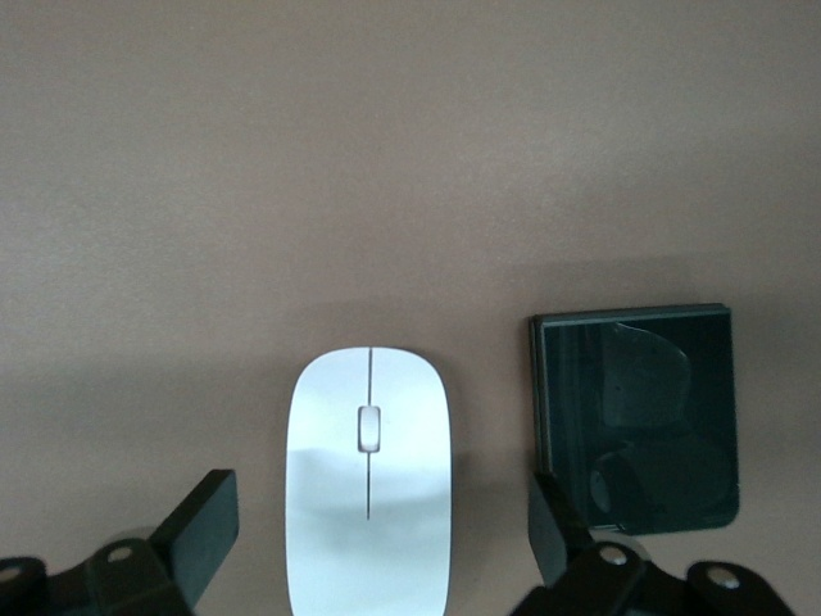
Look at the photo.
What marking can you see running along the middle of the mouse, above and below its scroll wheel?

A thin dark line runs along the middle of the mouse.

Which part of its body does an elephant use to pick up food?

An elephant uses its trunk to pick up food.

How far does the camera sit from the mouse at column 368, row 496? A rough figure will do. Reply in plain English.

The camera is 17 cm from the mouse at column 368, row 496.

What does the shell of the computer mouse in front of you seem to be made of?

Smooth plastic

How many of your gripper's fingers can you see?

Two fingers

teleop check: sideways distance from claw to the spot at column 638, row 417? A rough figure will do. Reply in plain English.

9 cm to the right, more or less.

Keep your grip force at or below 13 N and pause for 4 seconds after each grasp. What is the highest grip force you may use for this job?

13 N

